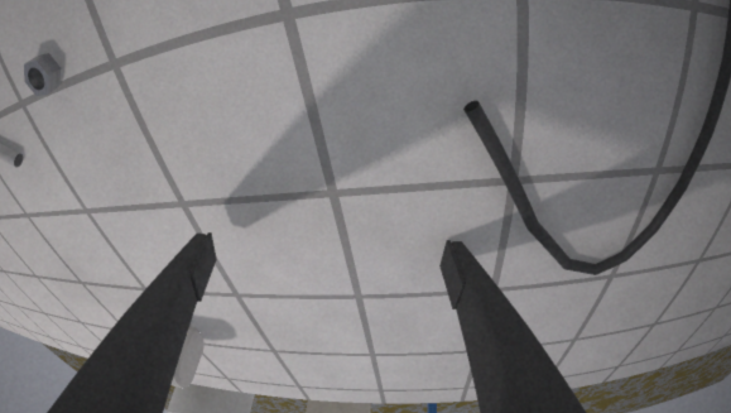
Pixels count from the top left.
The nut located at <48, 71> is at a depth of 3 inches.
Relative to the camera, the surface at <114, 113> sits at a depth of 4 inches.
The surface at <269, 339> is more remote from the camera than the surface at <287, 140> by 3 inches.
